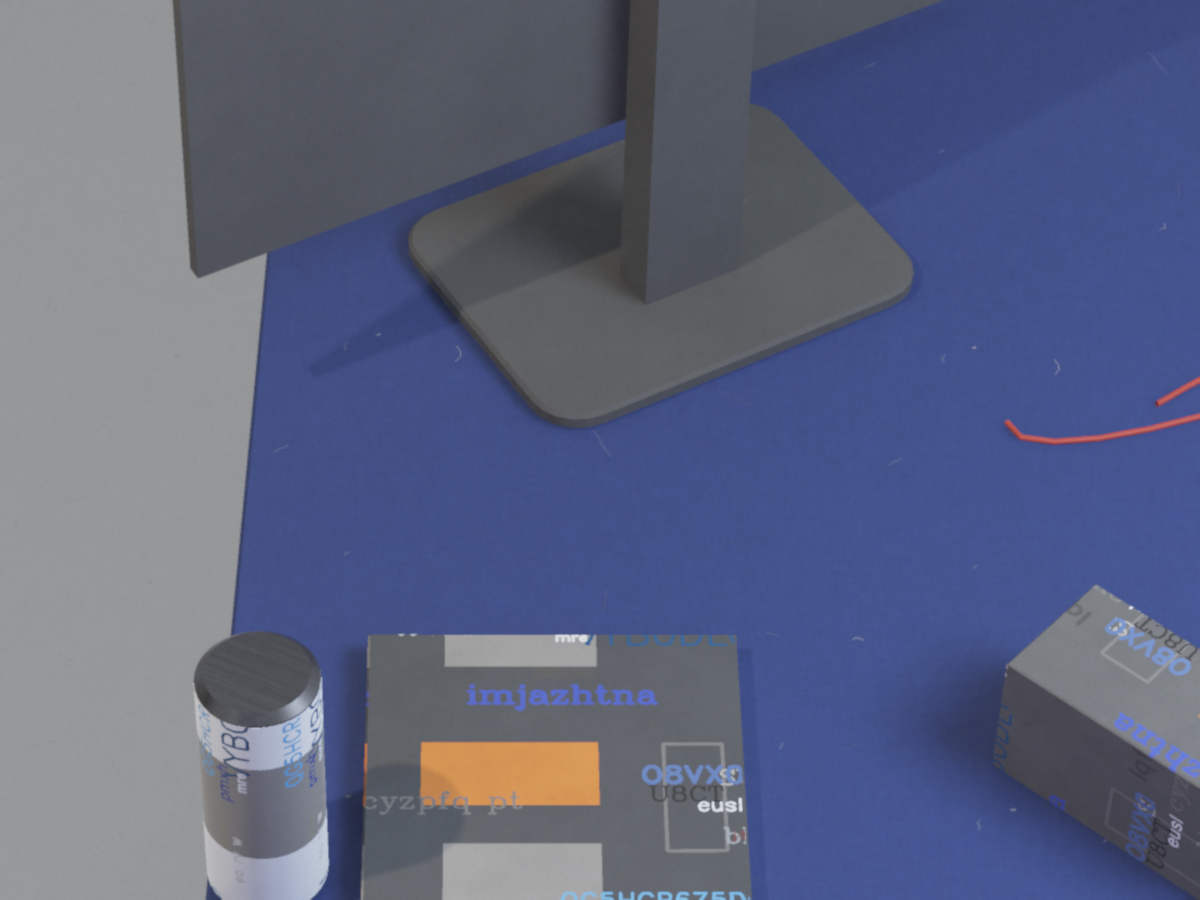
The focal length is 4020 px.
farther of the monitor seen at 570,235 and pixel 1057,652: the monitor seen at 570,235
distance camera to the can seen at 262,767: 168cm
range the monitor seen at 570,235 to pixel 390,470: 18cm
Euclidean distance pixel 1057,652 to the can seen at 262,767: 36cm
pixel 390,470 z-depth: 194cm
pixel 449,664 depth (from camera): 184cm
